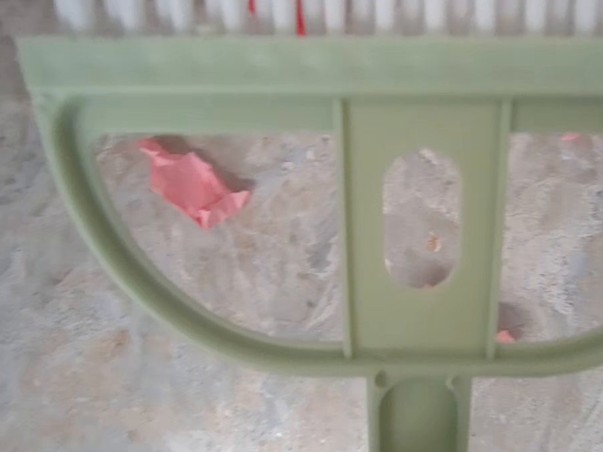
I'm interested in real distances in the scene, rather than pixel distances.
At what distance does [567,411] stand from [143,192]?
0.996 feet

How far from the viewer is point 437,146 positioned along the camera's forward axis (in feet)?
0.21

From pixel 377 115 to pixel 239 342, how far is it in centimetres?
4.3

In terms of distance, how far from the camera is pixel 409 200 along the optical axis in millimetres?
273

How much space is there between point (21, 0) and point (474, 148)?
0.38 m

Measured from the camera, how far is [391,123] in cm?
6.6

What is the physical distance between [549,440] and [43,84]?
288 millimetres

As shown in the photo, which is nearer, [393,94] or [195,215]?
[393,94]

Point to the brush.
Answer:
(422, 66)

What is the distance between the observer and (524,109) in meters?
0.06

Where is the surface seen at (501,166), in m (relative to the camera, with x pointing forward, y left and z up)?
(0.063, -0.030, 0.008)

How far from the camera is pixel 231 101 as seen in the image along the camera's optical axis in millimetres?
72

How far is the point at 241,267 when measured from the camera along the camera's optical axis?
0.31 metres

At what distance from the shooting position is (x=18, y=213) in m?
0.36

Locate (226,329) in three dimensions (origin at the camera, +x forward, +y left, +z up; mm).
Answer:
(83, 12, -17)

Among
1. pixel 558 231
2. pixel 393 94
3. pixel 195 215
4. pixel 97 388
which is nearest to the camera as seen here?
pixel 393 94

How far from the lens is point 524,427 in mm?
248

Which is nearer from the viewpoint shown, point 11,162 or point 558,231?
point 558,231
